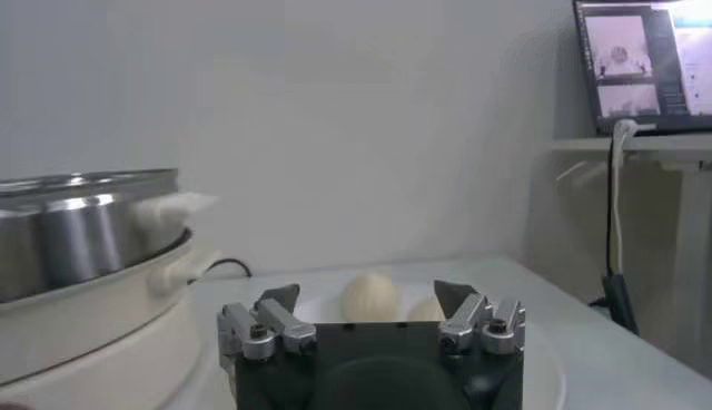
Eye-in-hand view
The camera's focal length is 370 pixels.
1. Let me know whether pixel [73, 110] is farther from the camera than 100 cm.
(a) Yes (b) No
(b)
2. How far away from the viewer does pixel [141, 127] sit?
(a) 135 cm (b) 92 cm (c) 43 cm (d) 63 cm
(d)
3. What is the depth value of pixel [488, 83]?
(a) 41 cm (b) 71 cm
(b)
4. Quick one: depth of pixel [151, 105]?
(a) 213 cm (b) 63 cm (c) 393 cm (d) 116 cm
(b)
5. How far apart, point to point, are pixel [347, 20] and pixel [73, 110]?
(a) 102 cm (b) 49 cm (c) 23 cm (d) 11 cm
(b)
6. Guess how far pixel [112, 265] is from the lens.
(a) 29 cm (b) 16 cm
(a)
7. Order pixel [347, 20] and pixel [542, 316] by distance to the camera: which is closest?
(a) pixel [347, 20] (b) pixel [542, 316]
(b)
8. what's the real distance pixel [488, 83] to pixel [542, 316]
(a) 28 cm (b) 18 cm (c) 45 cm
(c)
